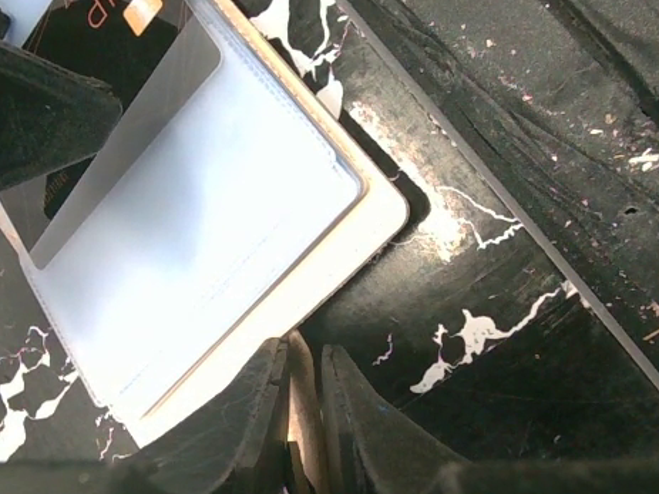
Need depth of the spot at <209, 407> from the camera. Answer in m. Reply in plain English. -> The depth of the spot at <209, 407> is 0.098m.
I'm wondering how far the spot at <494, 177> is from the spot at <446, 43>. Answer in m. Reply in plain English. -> The spot at <494, 177> lies at a distance from the spot at <446, 43> of about 0.033m.
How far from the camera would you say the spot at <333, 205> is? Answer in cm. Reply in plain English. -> The depth of the spot at <333, 205> is 14.5cm.
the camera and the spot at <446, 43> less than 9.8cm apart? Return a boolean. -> false
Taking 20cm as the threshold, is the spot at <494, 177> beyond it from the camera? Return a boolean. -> false
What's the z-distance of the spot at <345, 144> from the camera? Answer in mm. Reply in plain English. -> In this image, the depth of the spot at <345, 144> is roughly 146mm.
